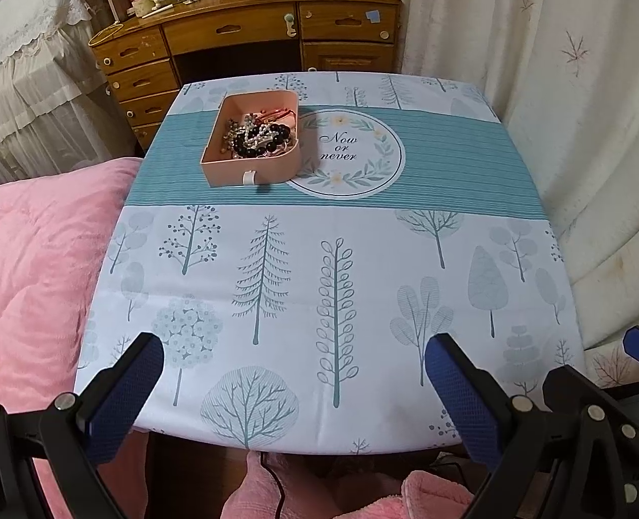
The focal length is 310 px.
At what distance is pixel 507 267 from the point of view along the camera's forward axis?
0.355 metres

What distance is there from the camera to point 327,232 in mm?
382

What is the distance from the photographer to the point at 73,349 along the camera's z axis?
44.2 cm

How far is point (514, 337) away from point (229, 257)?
1.196ft

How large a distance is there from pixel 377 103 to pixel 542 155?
0.314m

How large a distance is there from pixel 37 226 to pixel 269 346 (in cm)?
74.3

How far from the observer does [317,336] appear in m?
0.322

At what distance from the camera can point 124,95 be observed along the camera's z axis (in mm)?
1009

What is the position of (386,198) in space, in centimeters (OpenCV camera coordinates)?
(9.1, -8.1, 40.6)

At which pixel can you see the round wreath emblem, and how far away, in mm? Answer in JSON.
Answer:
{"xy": [345, 153], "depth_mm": 447}

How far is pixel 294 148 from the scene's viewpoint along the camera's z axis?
0.387 metres

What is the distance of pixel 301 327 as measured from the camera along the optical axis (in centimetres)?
32.7

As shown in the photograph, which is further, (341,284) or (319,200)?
(319,200)

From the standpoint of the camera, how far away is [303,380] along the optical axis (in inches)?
11.82

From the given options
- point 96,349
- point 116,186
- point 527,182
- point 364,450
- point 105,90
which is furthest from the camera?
point 105,90

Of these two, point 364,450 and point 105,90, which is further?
point 105,90

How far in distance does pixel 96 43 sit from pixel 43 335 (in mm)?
1096

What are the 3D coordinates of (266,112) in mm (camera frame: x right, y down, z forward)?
(-90, -259, 496)
